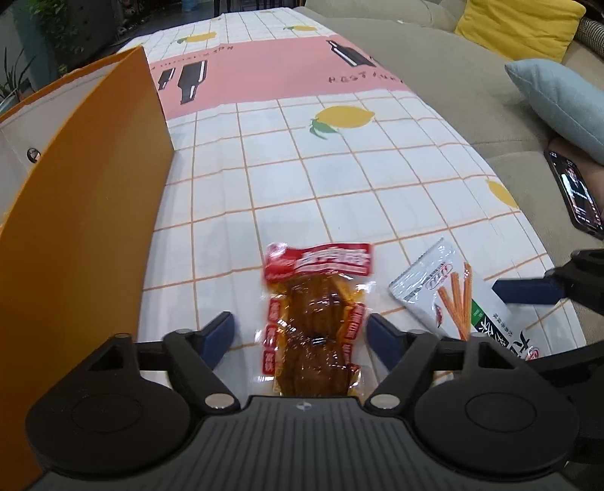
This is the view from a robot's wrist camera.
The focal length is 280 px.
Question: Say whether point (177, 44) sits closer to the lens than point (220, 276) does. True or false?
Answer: False.

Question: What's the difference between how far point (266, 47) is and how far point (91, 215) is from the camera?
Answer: 28 cm.

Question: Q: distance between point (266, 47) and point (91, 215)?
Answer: 45 cm.

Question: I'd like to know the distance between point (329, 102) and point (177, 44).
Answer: 44 cm.

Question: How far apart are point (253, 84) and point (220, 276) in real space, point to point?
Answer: 28 cm.

